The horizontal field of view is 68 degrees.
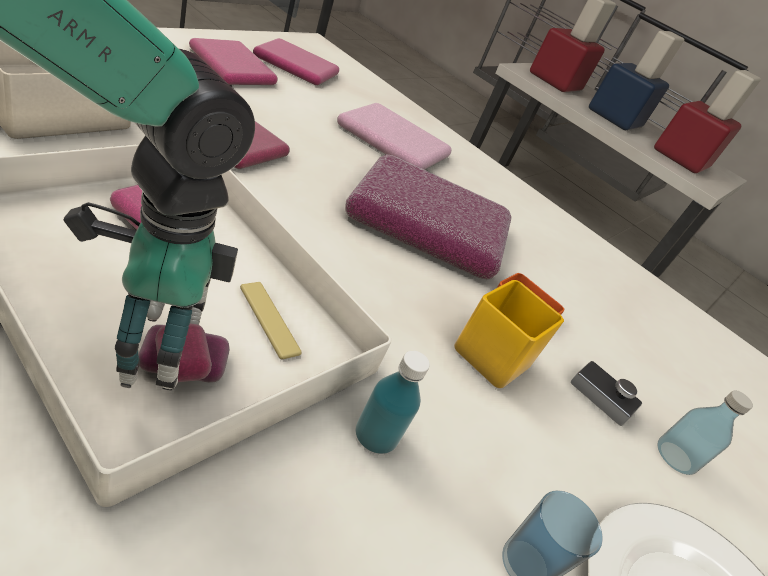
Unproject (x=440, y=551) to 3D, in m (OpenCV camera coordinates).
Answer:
(0.056, 0.261, 0.562)

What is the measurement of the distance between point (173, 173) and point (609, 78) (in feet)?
8.257

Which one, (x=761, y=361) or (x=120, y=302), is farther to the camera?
(x=761, y=361)

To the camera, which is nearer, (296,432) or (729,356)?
(296,432)

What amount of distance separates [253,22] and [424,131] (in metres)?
3.046

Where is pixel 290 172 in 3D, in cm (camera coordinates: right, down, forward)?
(-16.5, -20.4, 100.0)

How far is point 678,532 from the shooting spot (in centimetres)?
65.6

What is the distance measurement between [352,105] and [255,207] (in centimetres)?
59.5

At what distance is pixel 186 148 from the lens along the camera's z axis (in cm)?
39.5

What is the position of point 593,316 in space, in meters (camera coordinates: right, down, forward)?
(0.360, 0.049, 0.972)

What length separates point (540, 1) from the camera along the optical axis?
371.8 centimetres

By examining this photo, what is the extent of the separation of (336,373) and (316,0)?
4.449 m

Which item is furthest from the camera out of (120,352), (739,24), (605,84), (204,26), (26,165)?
(204,26)

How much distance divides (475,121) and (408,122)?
2648 mm

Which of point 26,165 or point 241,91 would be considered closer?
point 26,165

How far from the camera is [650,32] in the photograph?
333.9 centimetres

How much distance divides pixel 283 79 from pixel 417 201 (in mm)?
540

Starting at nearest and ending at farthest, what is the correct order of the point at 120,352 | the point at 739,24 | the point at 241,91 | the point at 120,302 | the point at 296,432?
the point at 120,352, the point at 296,432, the point at 120,302, the point at 241,91, the point at 739,24

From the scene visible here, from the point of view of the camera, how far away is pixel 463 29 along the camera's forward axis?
4150 millimetres

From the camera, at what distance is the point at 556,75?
2649 millimetres

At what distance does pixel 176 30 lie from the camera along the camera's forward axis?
129.7 centimetres

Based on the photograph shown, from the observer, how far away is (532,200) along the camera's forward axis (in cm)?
124.0

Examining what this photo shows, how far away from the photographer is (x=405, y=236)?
921mm
